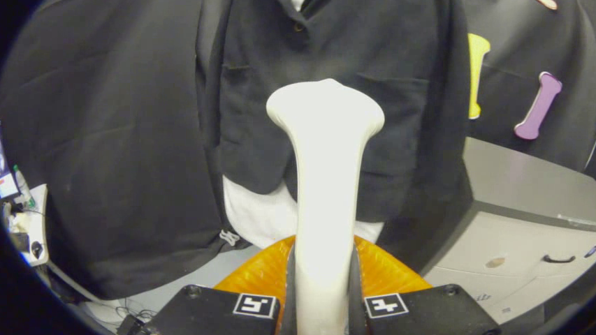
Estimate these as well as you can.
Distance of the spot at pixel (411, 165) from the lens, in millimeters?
281 mm
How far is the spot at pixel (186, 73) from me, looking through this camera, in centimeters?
81.3 cm
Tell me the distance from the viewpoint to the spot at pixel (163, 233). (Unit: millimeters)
1020 mm
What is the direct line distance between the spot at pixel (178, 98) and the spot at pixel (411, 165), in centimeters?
94.1 cm
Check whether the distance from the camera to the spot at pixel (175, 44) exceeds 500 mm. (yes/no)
yes
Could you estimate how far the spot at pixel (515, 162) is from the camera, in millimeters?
283 mm
